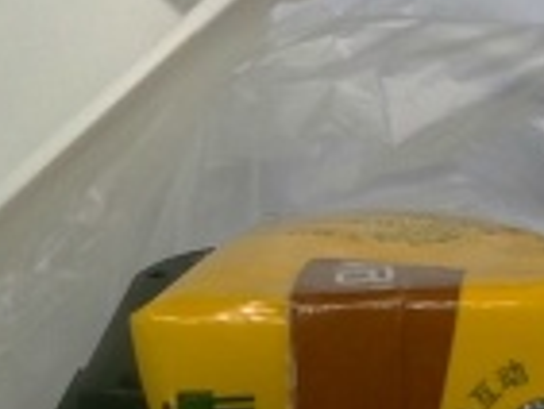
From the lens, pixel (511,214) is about 247mm away.
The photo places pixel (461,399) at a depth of 66mm.
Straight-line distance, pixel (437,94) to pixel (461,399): 114mm.
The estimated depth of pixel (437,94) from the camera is 172mm.
